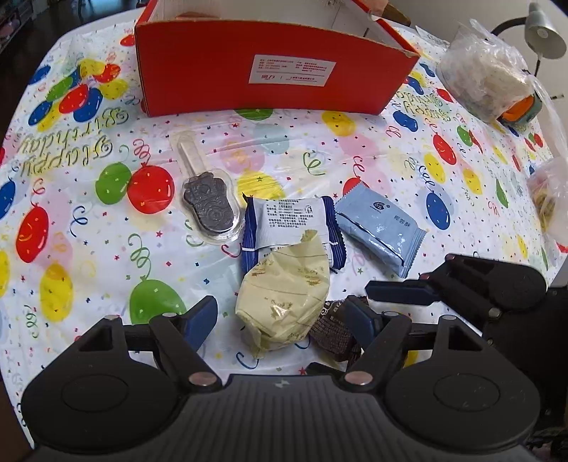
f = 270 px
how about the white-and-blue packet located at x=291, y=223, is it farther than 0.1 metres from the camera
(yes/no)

yes

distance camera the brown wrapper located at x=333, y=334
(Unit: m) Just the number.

0.171

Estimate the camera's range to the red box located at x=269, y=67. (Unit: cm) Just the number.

21.0

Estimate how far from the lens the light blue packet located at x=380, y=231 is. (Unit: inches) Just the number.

8.7

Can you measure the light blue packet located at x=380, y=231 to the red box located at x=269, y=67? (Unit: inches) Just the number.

7.1

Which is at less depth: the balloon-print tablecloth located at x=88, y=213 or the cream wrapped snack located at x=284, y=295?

cream wrapped snack

